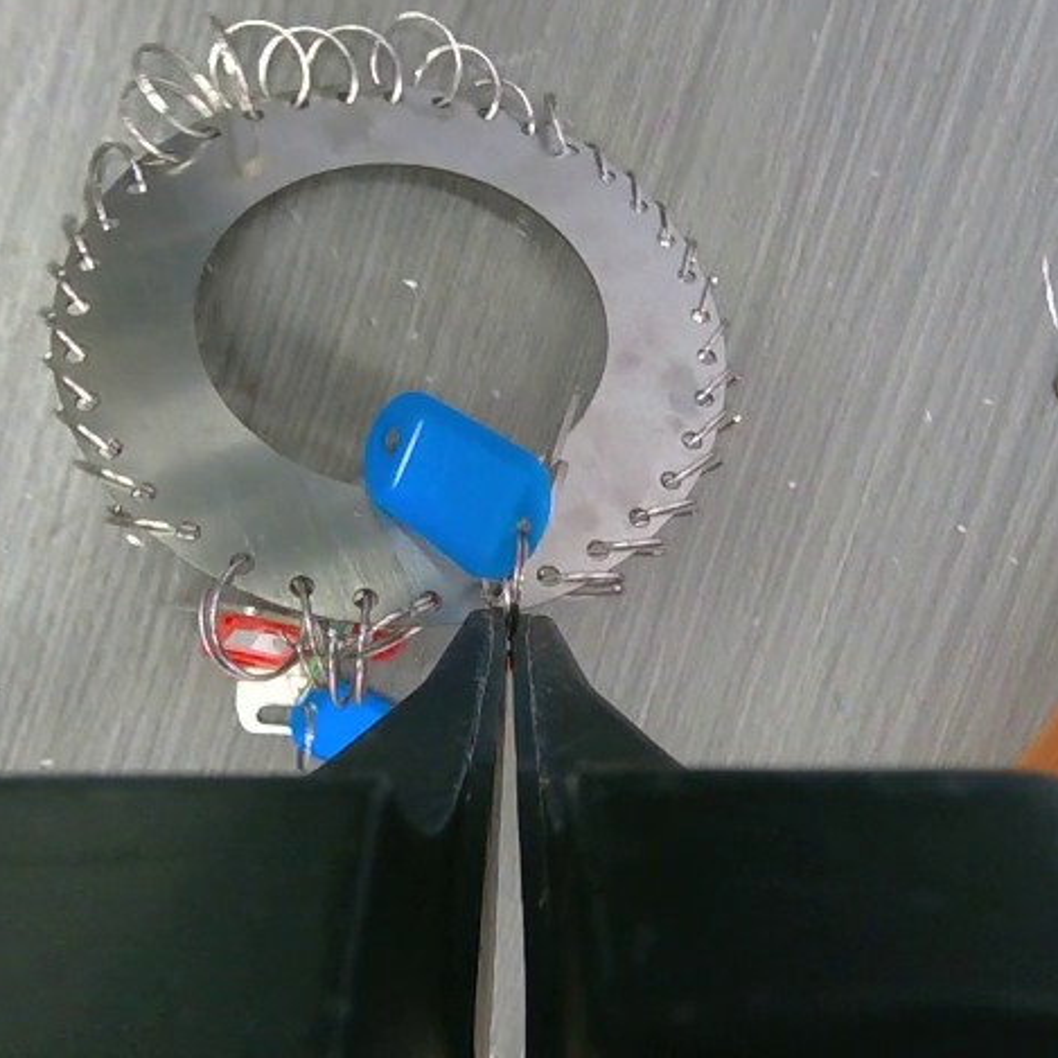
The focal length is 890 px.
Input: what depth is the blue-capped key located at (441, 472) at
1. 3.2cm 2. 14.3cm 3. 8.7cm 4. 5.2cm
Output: 2
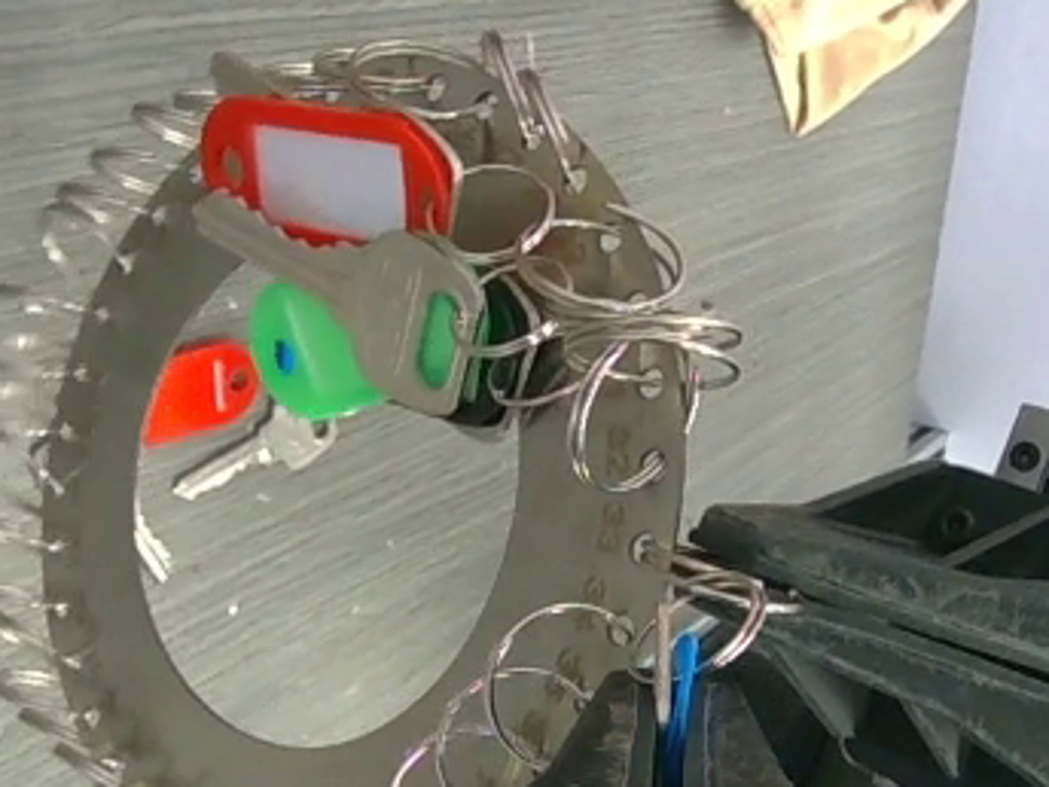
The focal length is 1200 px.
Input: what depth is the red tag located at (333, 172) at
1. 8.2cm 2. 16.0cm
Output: 2
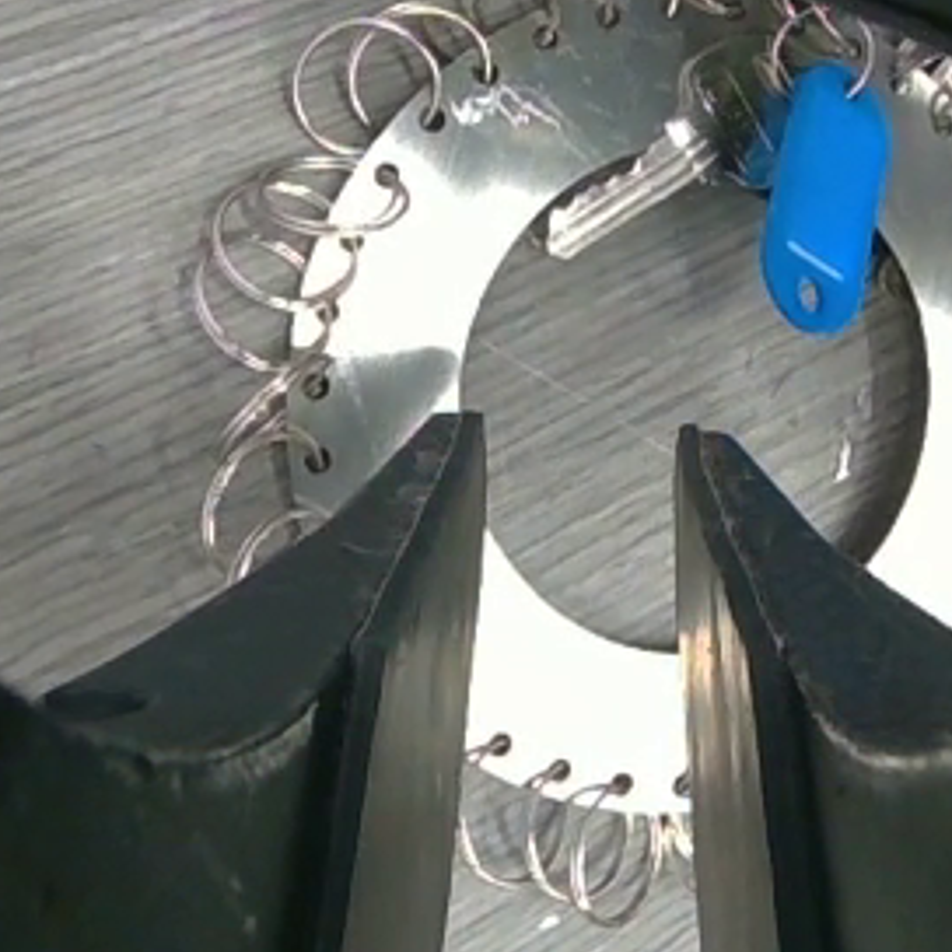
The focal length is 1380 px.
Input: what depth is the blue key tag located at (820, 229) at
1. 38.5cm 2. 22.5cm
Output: 2
